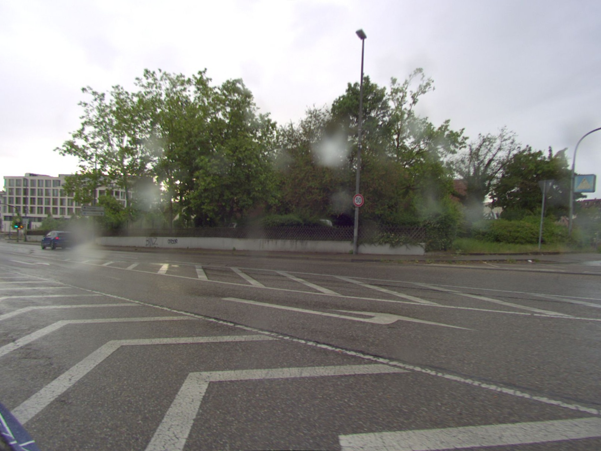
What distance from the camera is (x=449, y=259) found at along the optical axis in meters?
14.8

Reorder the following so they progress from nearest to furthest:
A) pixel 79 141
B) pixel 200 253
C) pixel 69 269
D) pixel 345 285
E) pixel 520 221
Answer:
pixel 345 285
pixel 69 269
pixel 520 221
pixel 200 253
pixel 79 141

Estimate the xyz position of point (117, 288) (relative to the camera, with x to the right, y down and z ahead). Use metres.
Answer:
(-4.75, 1.59, 9.60)

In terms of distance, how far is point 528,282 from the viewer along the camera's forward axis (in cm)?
956

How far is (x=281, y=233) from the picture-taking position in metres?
24.6

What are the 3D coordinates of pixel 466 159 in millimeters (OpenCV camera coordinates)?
(9600, -3705, 21912)

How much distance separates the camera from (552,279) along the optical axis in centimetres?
1002

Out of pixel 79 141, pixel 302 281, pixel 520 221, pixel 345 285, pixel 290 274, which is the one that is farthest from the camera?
pixel 79 141

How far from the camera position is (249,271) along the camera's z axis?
43.9ft

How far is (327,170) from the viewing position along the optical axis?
62.8ft

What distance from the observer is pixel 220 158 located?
81.9 ft

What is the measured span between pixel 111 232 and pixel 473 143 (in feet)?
107

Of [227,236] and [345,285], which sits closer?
[345,285]

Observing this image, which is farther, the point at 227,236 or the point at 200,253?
the point at 227,236

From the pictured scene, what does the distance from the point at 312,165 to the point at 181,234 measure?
17.3m

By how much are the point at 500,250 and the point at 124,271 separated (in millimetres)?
15566

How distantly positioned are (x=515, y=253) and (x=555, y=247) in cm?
255

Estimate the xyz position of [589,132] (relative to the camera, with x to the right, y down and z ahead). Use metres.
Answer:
(13.38, -4.16, 17.59)

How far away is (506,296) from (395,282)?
2.84m

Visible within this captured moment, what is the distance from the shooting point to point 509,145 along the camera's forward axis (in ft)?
68.4

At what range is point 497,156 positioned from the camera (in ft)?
76.3

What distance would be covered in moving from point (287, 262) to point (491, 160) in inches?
599

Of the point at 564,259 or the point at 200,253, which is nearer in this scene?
the point at 564,259
